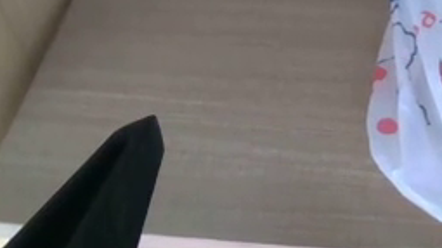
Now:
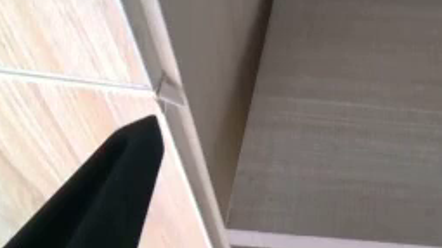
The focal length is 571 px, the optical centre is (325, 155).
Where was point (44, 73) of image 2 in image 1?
out of view
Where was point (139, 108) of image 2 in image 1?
out of view
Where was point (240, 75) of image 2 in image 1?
[25, 68]
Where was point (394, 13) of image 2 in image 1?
[192, 4]
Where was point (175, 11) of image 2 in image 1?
out of view
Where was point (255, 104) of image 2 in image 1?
[29, 97]
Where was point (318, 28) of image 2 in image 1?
[112, 21]
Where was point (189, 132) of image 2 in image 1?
out of view
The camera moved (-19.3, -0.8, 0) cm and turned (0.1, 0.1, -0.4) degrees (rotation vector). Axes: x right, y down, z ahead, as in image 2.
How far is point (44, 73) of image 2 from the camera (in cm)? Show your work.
In image 1: out of view, so can't triangulate
Depth by eye ≈ 35.5 cm
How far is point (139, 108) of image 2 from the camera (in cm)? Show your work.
In image 1: out of view, so can't triangulate
Depth by eye ≈ 37.2 cm
